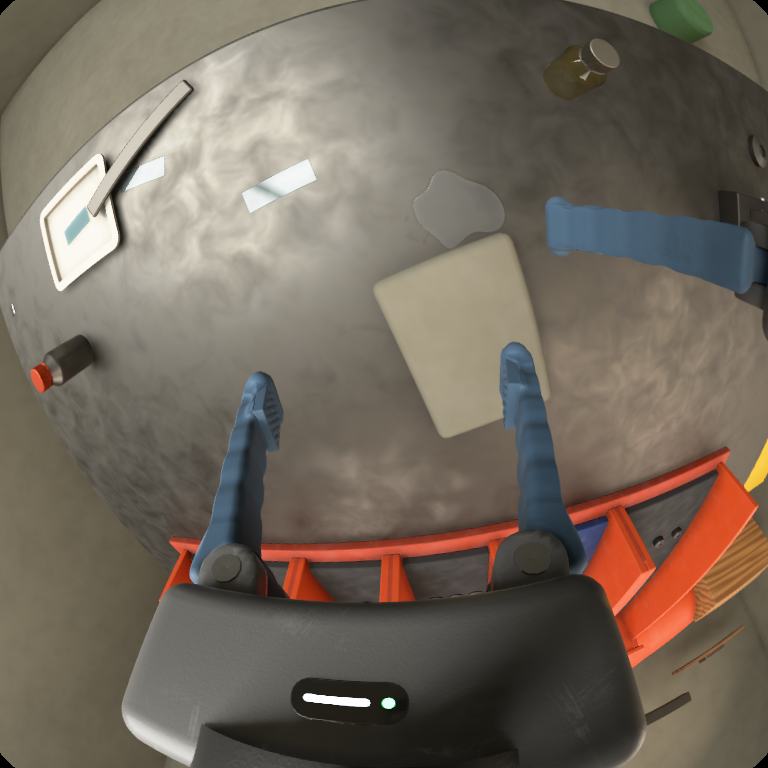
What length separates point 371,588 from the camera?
58.3cm

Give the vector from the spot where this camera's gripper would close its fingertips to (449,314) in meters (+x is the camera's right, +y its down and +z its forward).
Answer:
(0.067, -0.071, 0.151)

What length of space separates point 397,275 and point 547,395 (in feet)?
0.774

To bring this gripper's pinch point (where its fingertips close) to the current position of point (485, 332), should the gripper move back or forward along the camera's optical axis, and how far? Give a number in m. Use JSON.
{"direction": "forward", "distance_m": 0.158}

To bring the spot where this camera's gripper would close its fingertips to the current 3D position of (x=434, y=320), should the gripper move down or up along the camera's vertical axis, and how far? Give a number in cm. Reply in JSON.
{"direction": "up", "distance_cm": 6.5}

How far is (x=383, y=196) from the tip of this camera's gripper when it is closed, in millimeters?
225

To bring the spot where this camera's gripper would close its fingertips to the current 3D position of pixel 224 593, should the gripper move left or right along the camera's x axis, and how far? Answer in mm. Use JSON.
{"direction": "left", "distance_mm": 36}

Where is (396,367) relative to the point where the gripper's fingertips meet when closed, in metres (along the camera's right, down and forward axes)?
(0.014, -0.018, 0.210)

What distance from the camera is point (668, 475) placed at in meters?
0.464

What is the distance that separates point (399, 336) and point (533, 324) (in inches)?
5.97

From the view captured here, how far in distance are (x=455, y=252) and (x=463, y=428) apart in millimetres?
214

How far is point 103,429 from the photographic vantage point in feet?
1.547

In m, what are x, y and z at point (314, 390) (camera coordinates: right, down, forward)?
(-0.089, 0.008, 0.406)

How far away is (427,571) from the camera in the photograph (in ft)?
1.771

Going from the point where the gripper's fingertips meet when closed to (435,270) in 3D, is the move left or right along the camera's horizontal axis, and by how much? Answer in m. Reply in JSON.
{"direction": "right", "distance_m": 0.050}

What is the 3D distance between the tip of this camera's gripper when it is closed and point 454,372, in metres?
0.199

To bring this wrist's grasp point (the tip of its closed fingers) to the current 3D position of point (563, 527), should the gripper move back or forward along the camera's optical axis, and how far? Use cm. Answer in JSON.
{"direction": "back", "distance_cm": 10.8}

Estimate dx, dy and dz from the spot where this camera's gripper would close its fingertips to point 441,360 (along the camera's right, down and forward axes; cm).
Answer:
(6.3, -2.4, 17.6)

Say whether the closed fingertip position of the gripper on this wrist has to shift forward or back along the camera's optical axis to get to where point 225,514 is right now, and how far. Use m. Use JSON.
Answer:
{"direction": "back", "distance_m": 0.088}

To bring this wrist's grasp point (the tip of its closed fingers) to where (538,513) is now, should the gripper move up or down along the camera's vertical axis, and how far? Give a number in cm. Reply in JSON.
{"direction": "down", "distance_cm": 3.6}
